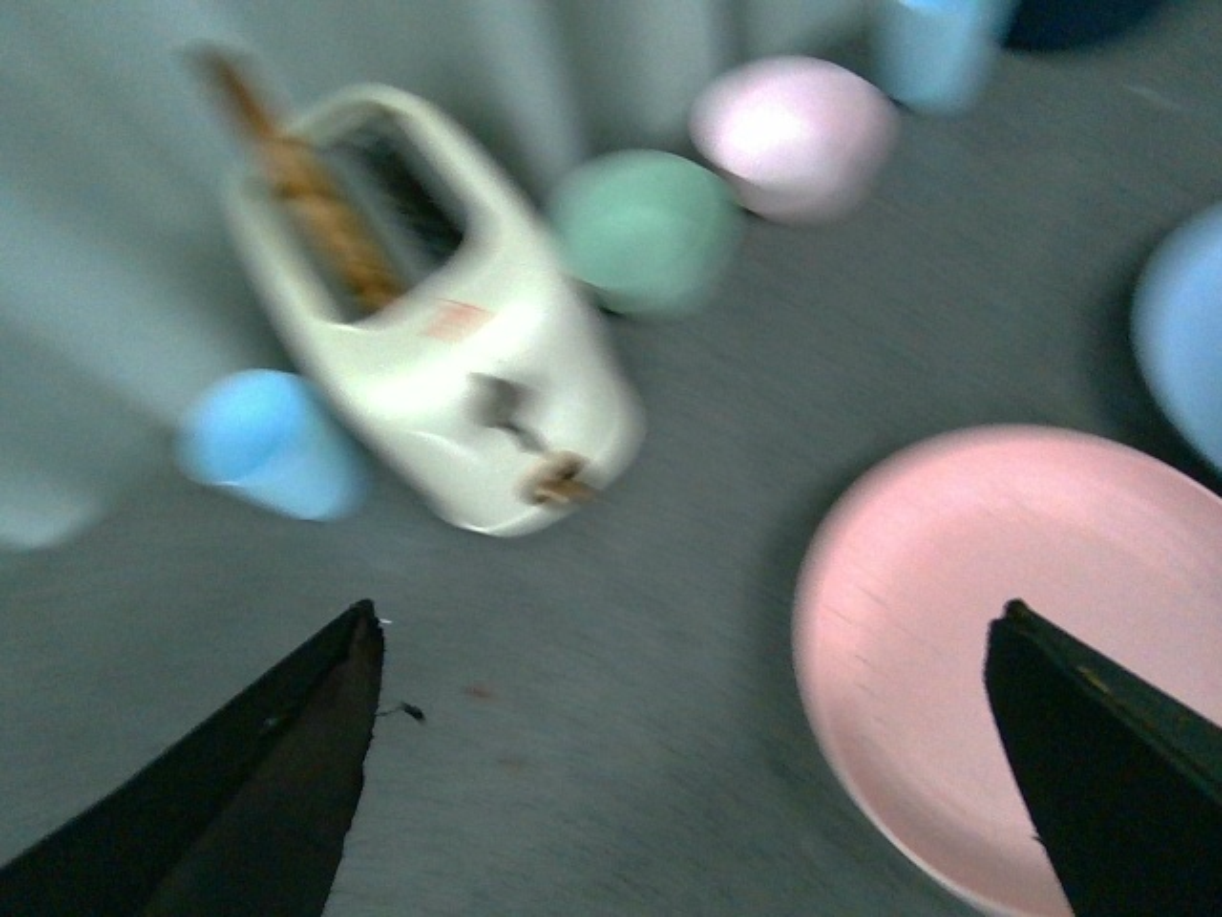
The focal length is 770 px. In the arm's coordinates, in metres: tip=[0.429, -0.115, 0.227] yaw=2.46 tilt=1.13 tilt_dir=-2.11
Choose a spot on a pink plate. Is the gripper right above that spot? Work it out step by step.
Pink plate: at (1062, 520)
Where the gripper would land: (806, 874)
Gap right in the picture ≈ 0.153 m
Gap up in the picture ≈ 0.160 m
Picture right, in the arm's axes = (cos(yaw), sin(yaw)) = (cos(2.46), sin(2.46)) = (-0.777, 0.630)
Picture up, in the arm's axes = (-sin(yaw), cos(yaw)) = (-0.630, -0.777)
Move = gap right × picture right + gap up × picture up = 0.153 × (-0.777, 0.630) + 0.160 × (-0.630, -0.777) = (-0.220, -0.028) m
Goal = tip + move = (0.429, -0.115) + (-0.220, -0.028) = (0.209, -0.143) m
Length of the move = √((-0.220)² + (-0.028)²) = 0.222 m
Lined up (within 0.02 m)? 0.222 ≥ 0.02, so no
